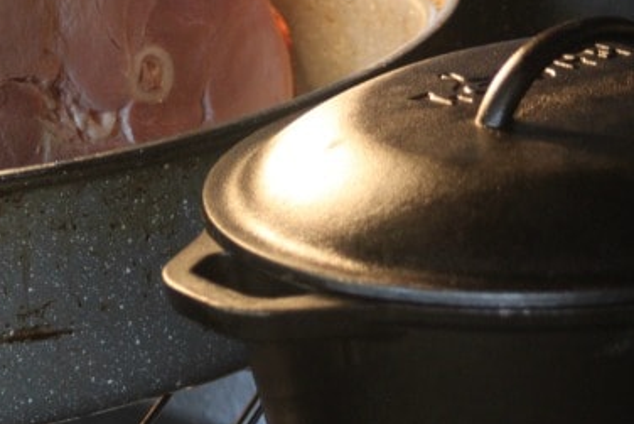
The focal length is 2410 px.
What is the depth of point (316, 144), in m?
0.812
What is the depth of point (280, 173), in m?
0.805
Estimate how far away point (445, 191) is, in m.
0.757
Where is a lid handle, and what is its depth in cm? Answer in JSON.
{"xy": [569, 44], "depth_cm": 77.9}
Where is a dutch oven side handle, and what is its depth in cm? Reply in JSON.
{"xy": [258, 303], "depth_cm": 75.2}
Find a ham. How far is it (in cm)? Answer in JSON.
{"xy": [37, 41], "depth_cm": 104.9}
